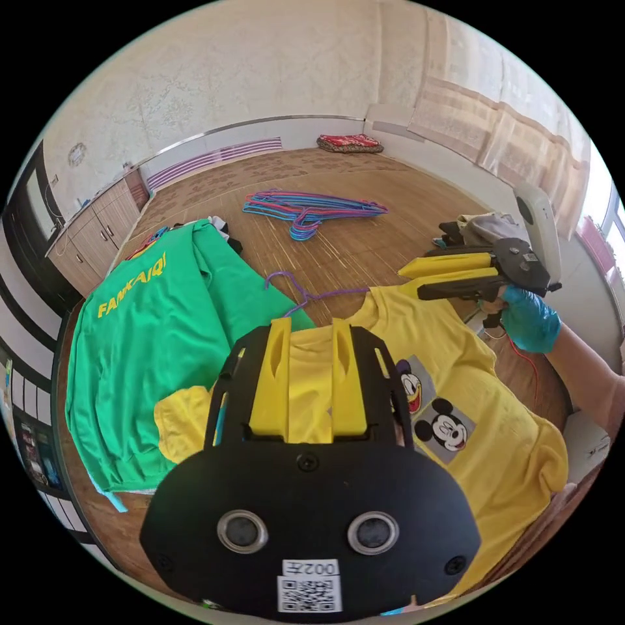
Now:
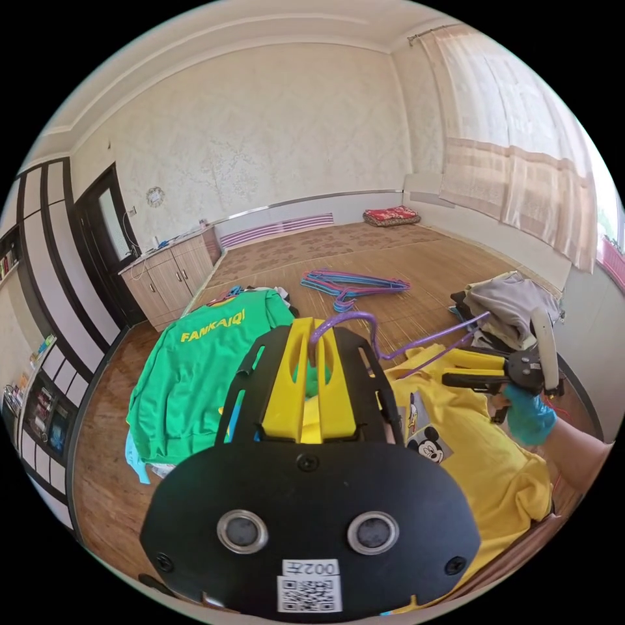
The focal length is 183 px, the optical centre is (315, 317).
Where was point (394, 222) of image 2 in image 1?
[354, 149]
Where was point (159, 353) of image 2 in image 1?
[79, 341]
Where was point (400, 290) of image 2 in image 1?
[373, 214]
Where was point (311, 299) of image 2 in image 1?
[258, 226]
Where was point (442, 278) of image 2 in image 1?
[417, 208]
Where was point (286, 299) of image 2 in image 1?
[224, 229]
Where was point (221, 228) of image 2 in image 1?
[147, 168]
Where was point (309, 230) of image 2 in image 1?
[253, 157]
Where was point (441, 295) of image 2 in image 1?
[420, 225]
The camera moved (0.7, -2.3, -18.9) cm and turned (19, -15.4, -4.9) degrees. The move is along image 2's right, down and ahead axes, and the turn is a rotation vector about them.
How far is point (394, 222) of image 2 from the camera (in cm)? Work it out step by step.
Same point in image 1: (354, 149)
Lens distortion: too large to triangulate
Depth by eye: about 182.7 cm
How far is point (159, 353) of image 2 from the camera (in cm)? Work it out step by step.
Same point in image 1: (79, 341)
Lens distortion: too large to triangulate
Depth by eye: about 58.5 cm
